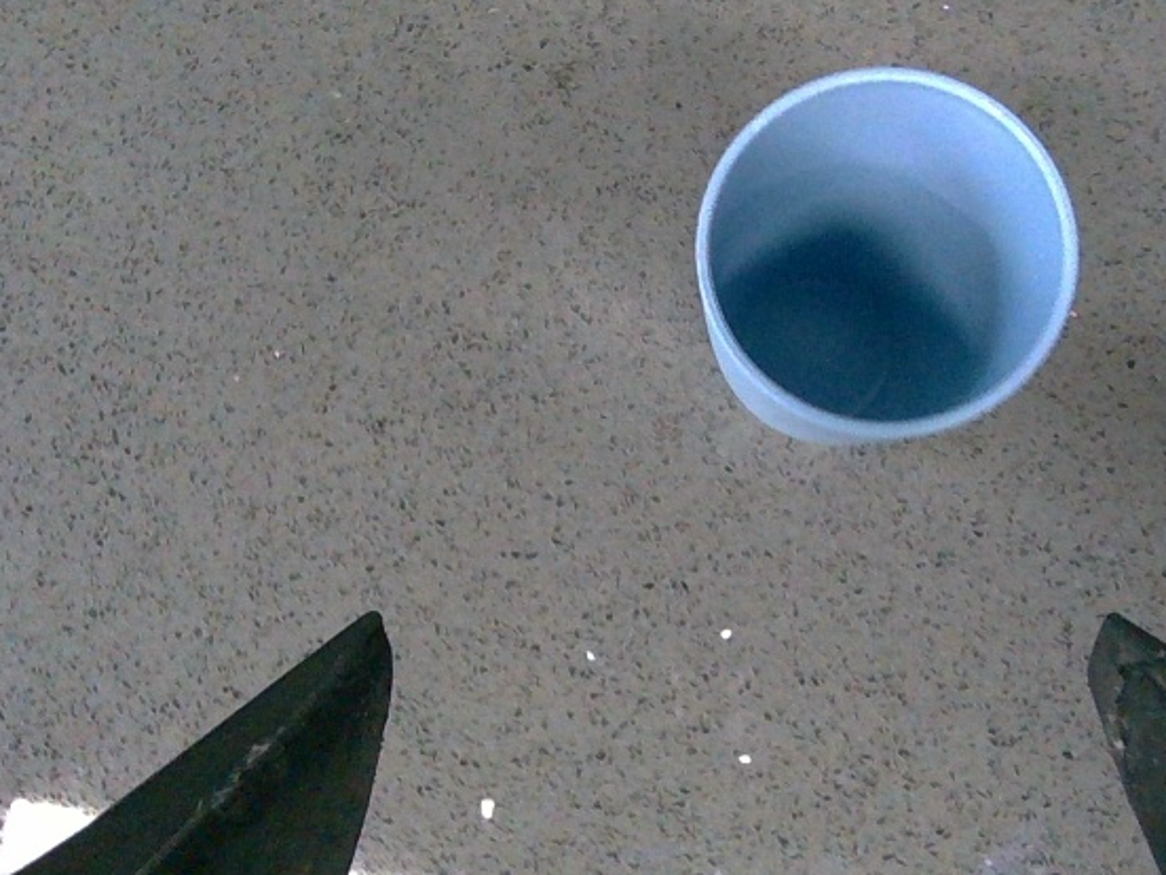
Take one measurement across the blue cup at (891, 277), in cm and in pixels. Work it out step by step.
Actual size ≈ 7.9 cm
Edges: (857, 70), (917, 433)
Size in pixels = √((917 - 857)² + (433 - 70)²) = 368 px
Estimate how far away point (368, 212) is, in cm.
29.0
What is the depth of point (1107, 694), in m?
0.097
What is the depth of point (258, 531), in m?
0.273
